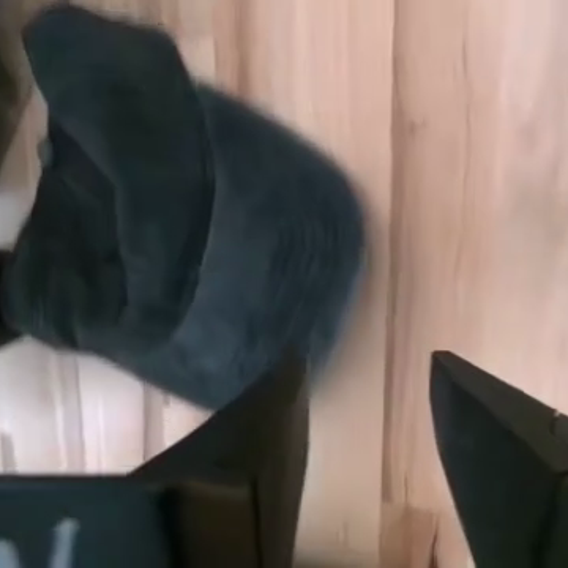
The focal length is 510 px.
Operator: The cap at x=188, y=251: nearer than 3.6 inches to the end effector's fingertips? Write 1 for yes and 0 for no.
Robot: 0
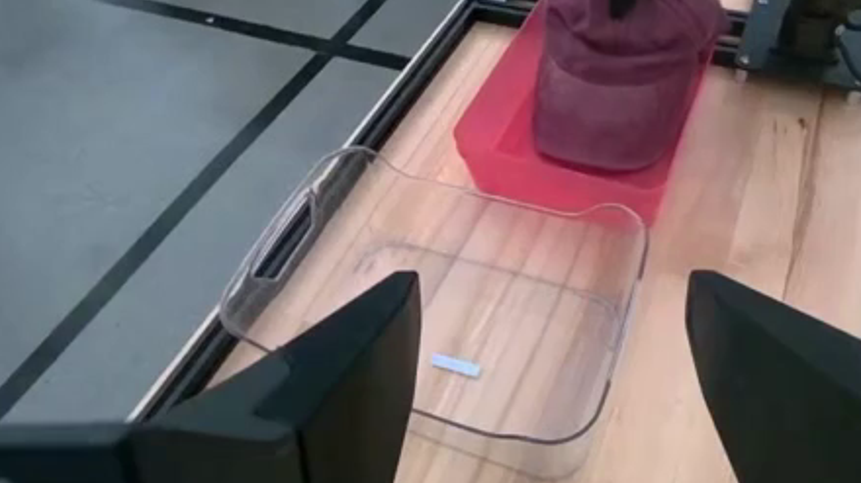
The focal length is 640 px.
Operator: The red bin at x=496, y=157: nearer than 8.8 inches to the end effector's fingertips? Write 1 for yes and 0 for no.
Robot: 0
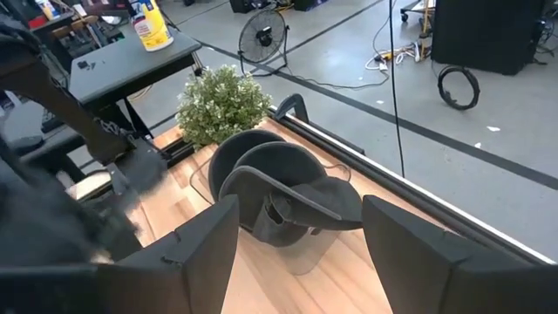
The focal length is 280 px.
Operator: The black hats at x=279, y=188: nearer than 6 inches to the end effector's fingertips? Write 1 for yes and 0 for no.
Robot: 0
